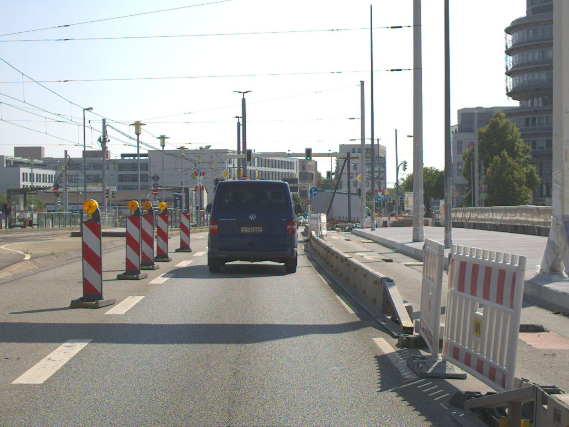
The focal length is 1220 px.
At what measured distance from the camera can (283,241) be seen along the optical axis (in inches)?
961

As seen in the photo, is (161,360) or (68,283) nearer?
(161,360)

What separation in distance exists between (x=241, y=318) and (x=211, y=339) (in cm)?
227

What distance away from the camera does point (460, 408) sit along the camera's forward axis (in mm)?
8843

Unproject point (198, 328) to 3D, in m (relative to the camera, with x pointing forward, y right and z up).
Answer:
(14.02, -0.99, -1.32)

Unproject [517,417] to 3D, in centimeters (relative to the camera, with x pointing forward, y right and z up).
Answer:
(711, 136, -118)

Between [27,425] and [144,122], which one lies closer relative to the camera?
[27,425]

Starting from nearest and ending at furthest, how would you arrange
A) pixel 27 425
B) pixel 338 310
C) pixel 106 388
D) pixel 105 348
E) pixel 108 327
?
pixel 27 425, pixel 106 388, pixel 105 348, pixel 108 327, pixel 338 310

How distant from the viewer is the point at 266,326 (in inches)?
564

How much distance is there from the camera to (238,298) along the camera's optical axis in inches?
716

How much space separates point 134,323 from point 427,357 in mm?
4712

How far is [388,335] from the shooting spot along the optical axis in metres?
13.7

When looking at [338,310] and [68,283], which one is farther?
[68,283]

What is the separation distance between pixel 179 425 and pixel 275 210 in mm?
16435

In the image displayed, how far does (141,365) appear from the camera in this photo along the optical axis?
36.1 feet

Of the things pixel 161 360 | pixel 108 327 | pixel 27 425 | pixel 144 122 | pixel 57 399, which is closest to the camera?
pixel 27 425

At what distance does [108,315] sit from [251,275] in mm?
8470

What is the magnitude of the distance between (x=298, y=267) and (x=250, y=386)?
606 inches

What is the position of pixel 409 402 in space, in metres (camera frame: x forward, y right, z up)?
(9.19, 0.94, -1.41)

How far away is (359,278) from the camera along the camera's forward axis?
2034 centimetres

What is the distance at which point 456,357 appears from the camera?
10.3 m

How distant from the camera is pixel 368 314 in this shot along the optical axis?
1553cm

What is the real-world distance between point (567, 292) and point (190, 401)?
402 inches
